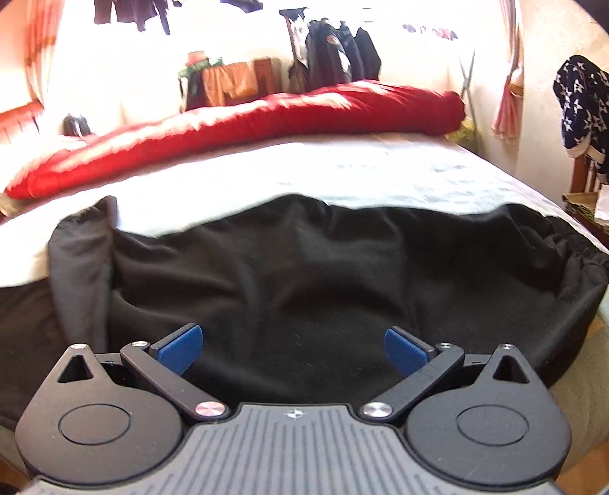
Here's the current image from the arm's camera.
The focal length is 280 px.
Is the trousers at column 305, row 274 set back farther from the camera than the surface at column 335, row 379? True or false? True.
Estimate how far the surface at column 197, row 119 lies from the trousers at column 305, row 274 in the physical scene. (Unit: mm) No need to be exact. 755
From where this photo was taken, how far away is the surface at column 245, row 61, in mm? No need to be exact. 1502
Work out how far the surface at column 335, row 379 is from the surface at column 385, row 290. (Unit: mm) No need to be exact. 82
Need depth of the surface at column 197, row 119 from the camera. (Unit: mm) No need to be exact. 750
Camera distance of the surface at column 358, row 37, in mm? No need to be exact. 1540
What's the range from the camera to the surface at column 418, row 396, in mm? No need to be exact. 61
